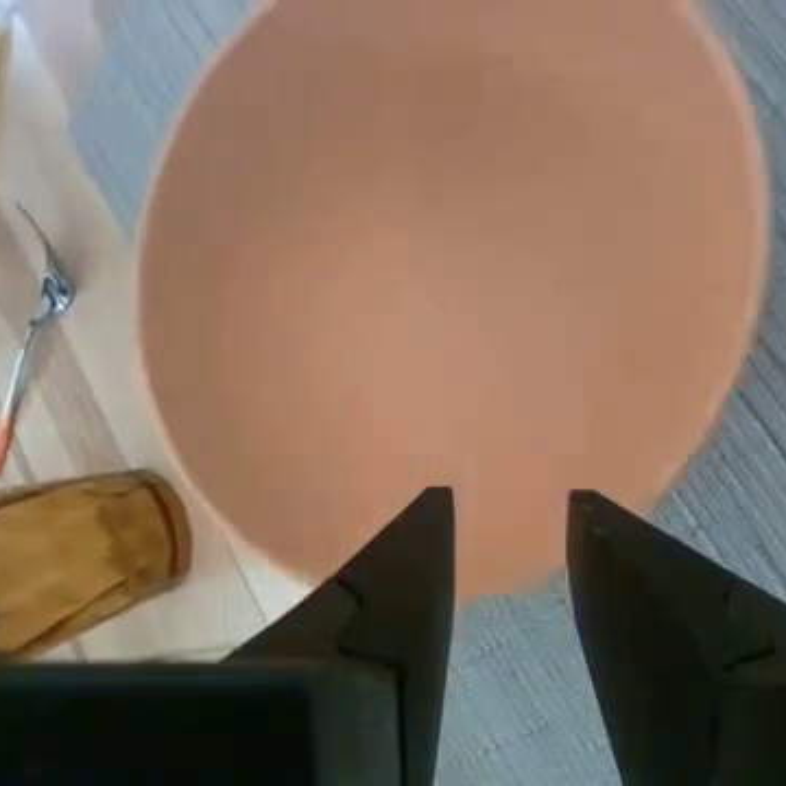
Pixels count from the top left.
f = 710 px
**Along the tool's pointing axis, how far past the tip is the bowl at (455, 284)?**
About 12.5 centimetres, forward only.

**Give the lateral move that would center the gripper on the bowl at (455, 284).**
0.8 centimetres to the left.

